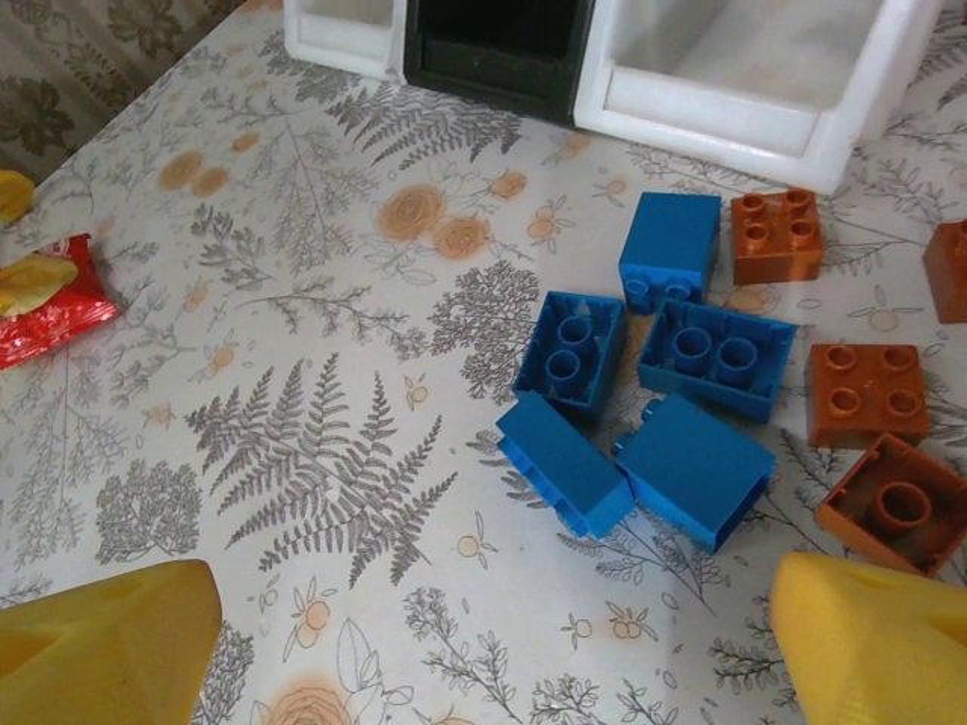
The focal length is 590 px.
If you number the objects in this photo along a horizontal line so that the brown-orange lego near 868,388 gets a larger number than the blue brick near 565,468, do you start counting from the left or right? Left
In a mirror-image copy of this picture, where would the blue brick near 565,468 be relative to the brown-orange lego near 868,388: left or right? Right
